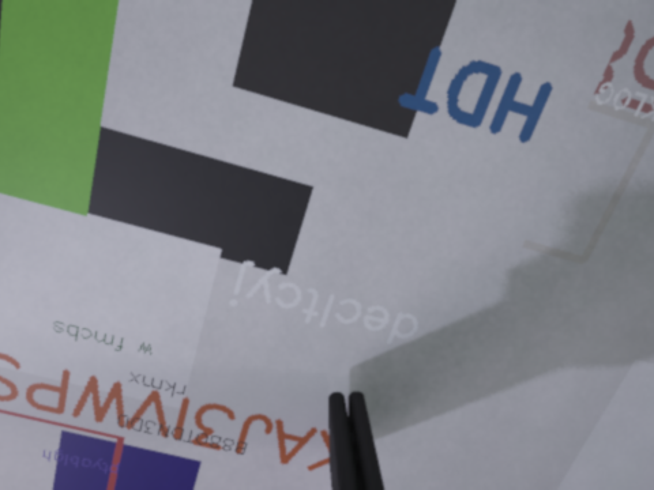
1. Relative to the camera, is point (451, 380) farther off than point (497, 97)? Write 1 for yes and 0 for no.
1
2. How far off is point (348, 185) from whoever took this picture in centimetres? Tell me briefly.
The z-distance from the camera to point (348, 185) is 10.1 cm.
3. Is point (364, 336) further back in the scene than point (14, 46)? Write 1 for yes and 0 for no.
1
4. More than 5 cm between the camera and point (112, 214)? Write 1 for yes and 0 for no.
1
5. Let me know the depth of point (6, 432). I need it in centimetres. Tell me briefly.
Point (6, 432) appears at a camera distance of 11.7 cm.
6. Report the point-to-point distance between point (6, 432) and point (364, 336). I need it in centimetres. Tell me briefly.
Point (6, 432) and point (364, 336) sit about 9.3 cm from each other.
